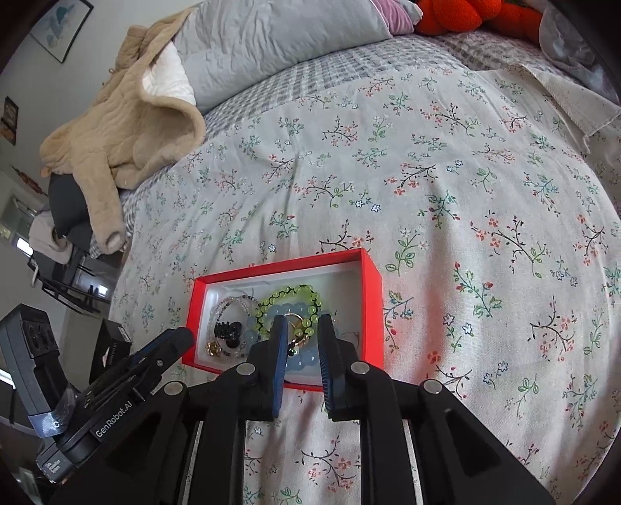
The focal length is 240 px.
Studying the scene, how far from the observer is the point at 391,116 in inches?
10.96

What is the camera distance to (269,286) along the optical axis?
0.675 feet

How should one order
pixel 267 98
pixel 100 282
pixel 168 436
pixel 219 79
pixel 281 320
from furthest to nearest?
pixel 100 282, pixel 219 79, pixel 267 98, pixel 281 320, pixel 168 436

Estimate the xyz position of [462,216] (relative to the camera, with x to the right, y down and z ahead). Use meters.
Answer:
(0.145, -0.042, 0.179)

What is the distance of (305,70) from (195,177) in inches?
14.93

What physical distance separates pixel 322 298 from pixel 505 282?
15.4 cm

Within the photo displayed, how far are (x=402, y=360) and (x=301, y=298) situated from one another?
9.4 centimetres

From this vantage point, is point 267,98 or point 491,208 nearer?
point 491,208

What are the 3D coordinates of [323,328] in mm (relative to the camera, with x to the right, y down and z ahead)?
(9, 30, 107)

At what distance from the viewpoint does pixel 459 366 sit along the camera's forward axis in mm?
137

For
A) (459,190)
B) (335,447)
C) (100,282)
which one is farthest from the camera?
(100,282)

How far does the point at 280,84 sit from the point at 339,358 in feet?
1.902

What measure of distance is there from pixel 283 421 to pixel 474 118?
1.388 feet

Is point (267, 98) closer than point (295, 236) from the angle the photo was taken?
No

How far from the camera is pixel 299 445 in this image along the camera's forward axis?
163mm

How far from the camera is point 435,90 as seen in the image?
23.9 centimetres

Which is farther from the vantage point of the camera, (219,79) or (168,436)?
(219,79)

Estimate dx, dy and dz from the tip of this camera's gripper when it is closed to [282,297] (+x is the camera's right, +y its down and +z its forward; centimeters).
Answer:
(-1.8, -0.9, 5.8)

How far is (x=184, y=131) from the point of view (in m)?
0.507

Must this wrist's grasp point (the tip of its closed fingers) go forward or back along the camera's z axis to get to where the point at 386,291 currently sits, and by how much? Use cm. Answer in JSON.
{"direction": "forward", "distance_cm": 6.6}

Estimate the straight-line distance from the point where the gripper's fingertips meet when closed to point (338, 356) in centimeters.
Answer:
4.5

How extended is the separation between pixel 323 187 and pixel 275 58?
496 mm

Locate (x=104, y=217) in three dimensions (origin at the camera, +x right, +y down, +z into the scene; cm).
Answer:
(-76.6, -17.2, 66.9)

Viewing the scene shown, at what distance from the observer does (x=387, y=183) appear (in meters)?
0.232

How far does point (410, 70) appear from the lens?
258 millimetres

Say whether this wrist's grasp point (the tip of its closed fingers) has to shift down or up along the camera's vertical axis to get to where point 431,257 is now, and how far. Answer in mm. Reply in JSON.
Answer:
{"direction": "up", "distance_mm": 41}

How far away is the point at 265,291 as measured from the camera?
0.209 meters
